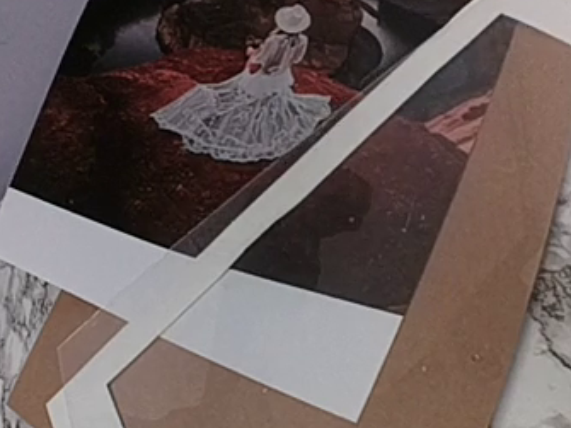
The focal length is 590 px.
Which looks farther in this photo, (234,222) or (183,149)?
(183,149)

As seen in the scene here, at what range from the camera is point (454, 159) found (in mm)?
272

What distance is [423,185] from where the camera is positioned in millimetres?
273

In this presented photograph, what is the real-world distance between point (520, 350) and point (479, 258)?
1.76 inches

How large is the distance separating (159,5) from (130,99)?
0.070m

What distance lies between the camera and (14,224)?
1.192 feet

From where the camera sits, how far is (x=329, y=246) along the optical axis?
0.283m

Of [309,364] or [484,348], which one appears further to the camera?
[309,364]

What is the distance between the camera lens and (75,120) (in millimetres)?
371

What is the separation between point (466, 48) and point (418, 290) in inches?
5.75

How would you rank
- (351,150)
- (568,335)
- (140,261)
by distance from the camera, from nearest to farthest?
(568,335), (351,150), (140,261)

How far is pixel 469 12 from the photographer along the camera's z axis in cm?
32.2

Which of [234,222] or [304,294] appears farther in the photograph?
[234,222]

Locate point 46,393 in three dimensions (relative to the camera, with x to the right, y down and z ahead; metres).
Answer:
(-0.153, 0.112, 0.342)

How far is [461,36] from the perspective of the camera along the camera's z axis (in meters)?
0.315

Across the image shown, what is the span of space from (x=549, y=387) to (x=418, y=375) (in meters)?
0.053

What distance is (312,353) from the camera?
255mm

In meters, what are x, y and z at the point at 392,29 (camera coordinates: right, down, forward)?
(0.064, -0.112, 0.340)

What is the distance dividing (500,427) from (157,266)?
220 millimetres

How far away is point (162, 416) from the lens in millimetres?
281

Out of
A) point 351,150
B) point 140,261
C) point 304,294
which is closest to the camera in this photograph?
point 304,294

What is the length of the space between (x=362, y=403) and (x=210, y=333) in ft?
0.315

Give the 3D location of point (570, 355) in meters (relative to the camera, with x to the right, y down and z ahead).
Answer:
(0.106, 0.052, 0.196)
